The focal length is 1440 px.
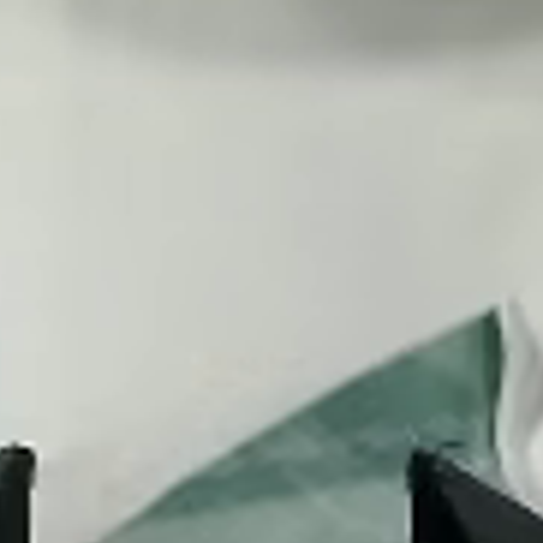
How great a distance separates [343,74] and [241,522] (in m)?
0.143

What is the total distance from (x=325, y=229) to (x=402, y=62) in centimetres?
4.5

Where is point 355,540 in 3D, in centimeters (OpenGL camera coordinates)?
(2.6, -8.5, -45.5)

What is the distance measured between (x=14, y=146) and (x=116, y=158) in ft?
0.082

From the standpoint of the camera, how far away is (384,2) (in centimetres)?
32.3

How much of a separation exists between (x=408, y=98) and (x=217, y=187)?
5.9 cm

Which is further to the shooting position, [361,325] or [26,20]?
[361,325]

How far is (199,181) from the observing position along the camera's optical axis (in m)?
0.311

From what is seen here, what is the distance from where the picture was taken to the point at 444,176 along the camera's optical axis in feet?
1.222

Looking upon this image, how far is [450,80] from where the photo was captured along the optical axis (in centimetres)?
35.4

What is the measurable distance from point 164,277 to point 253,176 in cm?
3.0

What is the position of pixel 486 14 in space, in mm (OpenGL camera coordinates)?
(52, 62, -350)

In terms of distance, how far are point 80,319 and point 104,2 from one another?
0.239ft

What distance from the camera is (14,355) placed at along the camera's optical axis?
0.303m

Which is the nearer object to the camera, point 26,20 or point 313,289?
point 26,20

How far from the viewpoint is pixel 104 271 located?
0.306 metres

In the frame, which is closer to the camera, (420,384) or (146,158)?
(146,158)

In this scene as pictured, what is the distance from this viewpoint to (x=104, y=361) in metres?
0.322

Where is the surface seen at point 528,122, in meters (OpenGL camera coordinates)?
(0.069, 0.040, -0.385)

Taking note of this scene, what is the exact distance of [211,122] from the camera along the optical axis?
11.99 inches

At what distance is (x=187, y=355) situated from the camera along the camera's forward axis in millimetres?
343
